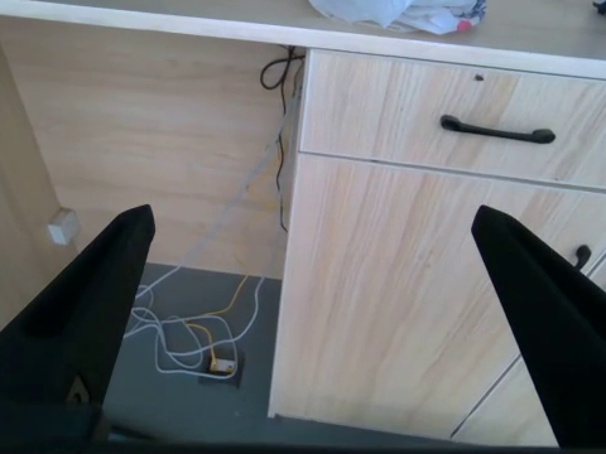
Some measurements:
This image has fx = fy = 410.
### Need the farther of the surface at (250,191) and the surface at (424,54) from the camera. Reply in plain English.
Of the surface at (250,191) and the surface at (424,54), the one with the larger depth is the surface at (250,191).

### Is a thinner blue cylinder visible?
No

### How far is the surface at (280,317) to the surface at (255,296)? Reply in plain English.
The distance separating the surface at (280,317) and the surface at (255,296) is roughly 57.8 cm.

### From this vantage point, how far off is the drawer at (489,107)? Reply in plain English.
Relative to the camera, the drawer at (489,107) sits at a depth of 48.3 cm.

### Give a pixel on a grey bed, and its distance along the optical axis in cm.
This photo doesn't show any grey bed.

